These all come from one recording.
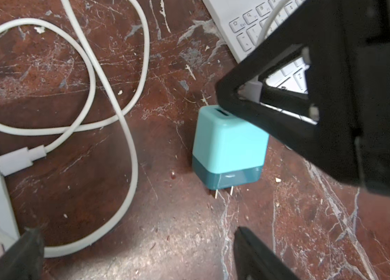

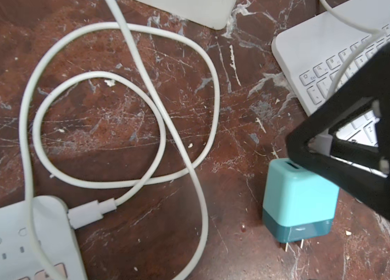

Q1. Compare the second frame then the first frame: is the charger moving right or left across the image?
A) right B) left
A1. B) left

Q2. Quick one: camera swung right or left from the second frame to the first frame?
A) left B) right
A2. B) right

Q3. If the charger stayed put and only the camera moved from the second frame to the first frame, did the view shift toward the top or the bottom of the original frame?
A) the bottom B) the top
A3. A) the bottom

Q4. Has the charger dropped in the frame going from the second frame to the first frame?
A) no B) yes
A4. A) no

